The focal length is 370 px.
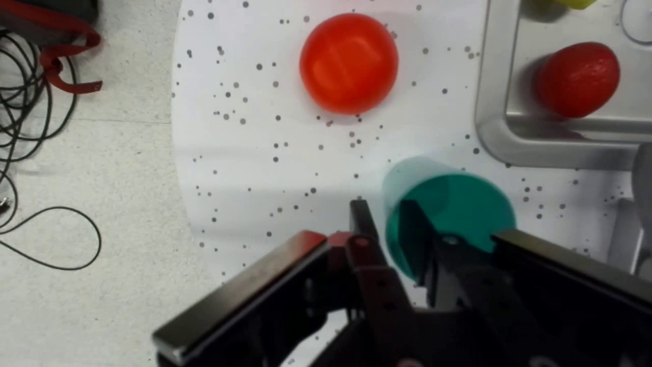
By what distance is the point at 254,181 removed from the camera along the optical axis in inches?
8.30

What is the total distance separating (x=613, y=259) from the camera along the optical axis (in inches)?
7.87

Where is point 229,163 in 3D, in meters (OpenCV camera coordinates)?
(-0.054, -0.011, 0.210)

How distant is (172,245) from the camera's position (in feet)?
2.70

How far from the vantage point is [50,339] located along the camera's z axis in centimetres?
90.1

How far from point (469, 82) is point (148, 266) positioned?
2.728ft

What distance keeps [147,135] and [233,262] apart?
655mm

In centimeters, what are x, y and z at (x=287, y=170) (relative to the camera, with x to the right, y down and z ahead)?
(-2.1, -0.7, 20.8)

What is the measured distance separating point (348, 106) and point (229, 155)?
0.08 m

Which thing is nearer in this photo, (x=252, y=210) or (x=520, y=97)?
(x=252, y=210)

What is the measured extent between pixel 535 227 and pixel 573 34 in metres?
0.13

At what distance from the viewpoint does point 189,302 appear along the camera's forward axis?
847mm

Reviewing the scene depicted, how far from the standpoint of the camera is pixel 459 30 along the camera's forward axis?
18.6cm

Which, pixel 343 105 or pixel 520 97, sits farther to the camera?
pixel 520 97

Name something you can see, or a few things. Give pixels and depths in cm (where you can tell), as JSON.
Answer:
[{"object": "light blue cup", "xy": [469, 204]}, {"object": "counter", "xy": [265, 173], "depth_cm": 20.9}]

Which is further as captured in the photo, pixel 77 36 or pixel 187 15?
pixel 77 36

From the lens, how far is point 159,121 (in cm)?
77.0

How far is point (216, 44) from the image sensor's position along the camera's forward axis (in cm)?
19.7
